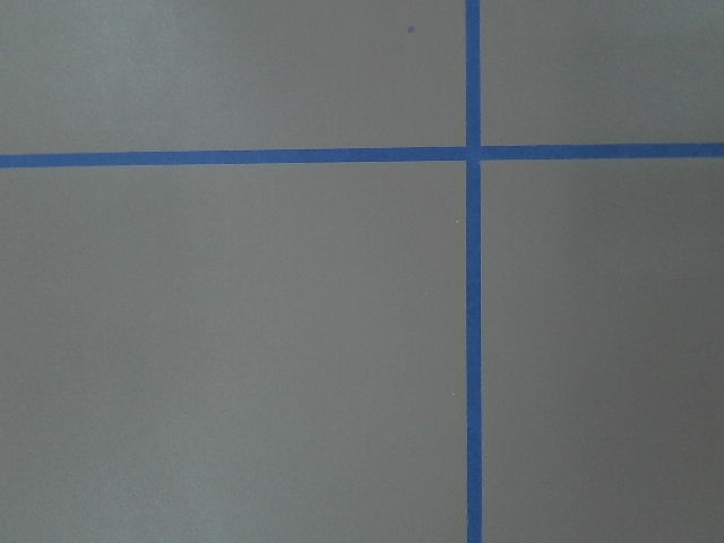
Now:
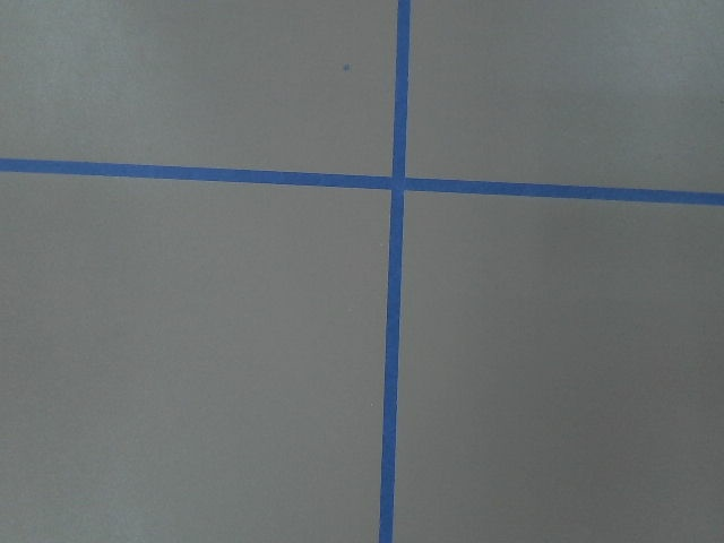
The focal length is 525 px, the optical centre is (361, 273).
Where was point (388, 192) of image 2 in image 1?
[463, 164]
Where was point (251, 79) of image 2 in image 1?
[310, 51]
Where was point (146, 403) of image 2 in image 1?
[220, 396]
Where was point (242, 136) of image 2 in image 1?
[303, 113]
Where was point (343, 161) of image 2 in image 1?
[412, 132]
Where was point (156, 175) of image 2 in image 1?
[218, 161]
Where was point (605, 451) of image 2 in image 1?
[720, 442]
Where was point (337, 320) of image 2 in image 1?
[413, 305]
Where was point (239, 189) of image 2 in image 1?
[303, 170]
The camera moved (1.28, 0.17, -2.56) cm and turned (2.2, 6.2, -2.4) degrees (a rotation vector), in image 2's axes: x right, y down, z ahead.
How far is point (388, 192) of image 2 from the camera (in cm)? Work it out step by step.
Same point in image 1: (463, 164)
Lens distortion: small
Corrected for the turn = (463, 164) rotated by (-2.2, -6.2, 2.4) degrees = (408, 189)
Disparity in x = 408 - 388 = 20 px
Pixels from centre = 408 - 361 = 47 px
Depth = (focal length · move right - pixels from centre · move ahead) / disparity = (525 · 1.28 - 47 · (-2.56)) / 20 = (672 - (-120.32)) / 20 = 792.32 / 20 = 39.6 cm
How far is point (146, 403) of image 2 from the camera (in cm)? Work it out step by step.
Same point in image 1: (220, 396)
Lens distortion: small
Corrected for the turn = (220, 396) rotated by (-2.2, -6.2, 2.4) degrees = (149, 415)
Disparity in y = 415 - 403 = 12 px
Pixels from centre = 415 - 273 = 142 px
Depth = (focal length · move down - pixels from centre · move ahead) / disparity = (525 · 0.17 - 142 · (-2.56)) / 12 = (89.25 - (-363.52)) / 12 = 452.77 / 12 = 37.7 cm
